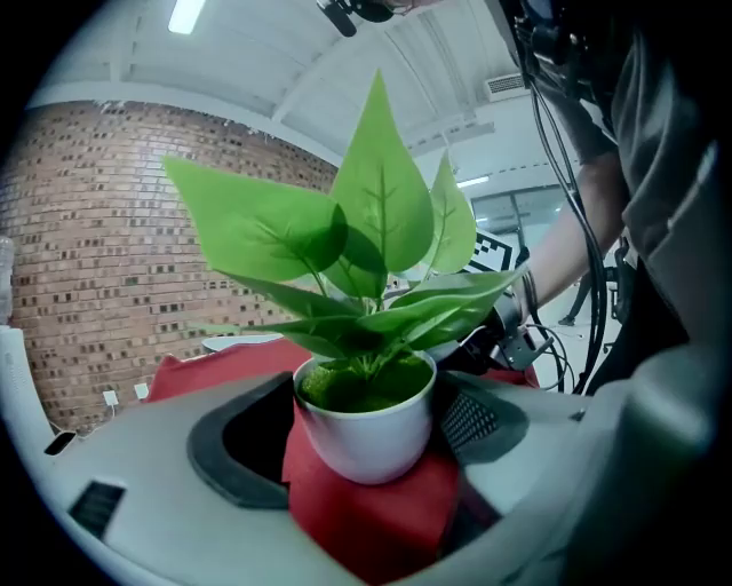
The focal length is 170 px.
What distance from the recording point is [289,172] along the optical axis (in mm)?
1660

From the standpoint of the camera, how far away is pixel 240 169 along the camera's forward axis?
1.224 m

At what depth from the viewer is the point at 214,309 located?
1.066 m

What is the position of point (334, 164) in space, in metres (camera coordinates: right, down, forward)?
(-0.470, -1.846, 2.252)

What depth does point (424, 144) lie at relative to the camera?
243.0cm

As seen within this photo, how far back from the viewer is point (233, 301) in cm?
119.4

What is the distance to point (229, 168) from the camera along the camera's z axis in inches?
44.65

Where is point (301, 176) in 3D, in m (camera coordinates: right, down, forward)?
(-0.765, -1.317, 1.785)

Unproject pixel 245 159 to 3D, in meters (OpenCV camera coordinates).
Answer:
(-1.164, -1.239, 1.246)

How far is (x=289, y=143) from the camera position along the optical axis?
5.399 feet

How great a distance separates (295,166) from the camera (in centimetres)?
171.7

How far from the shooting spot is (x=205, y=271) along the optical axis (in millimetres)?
1027
